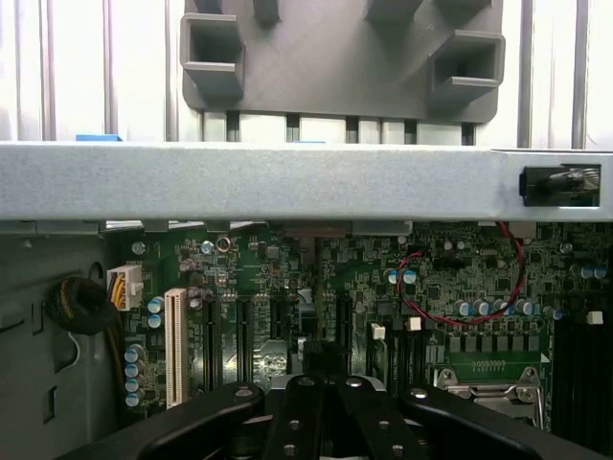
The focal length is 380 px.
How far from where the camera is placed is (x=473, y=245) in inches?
9.37

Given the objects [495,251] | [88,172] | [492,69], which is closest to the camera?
[88,172]

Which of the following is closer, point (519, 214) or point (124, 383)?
point (519, 214)

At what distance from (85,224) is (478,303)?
220 mm

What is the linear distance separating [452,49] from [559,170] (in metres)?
0.167

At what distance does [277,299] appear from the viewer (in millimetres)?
234

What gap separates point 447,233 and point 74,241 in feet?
0.694

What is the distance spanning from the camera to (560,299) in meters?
0.243

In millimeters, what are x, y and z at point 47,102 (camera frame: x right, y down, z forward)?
(-169, -87, 244)

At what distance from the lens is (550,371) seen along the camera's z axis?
244mm

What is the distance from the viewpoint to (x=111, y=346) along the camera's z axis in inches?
8.80

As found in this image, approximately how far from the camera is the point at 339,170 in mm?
83

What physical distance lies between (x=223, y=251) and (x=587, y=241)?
9.23 inches

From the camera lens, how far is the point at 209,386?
0.232 metres

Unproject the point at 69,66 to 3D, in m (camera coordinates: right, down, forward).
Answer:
(-0.155, -0.110, 0.245)

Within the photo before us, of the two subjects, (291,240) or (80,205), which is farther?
(291,240)

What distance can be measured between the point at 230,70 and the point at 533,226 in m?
0.190

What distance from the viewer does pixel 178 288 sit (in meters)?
0.228

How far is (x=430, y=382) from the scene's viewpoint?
0.787ft

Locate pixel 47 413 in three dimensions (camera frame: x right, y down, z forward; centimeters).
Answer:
(-11.8, 8.2, 17.1)

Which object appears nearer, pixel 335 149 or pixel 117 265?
pixel 335 149

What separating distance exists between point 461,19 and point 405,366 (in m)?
0.230

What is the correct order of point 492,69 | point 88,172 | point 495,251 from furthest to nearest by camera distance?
point 495,251
point 492,69
point 88,172
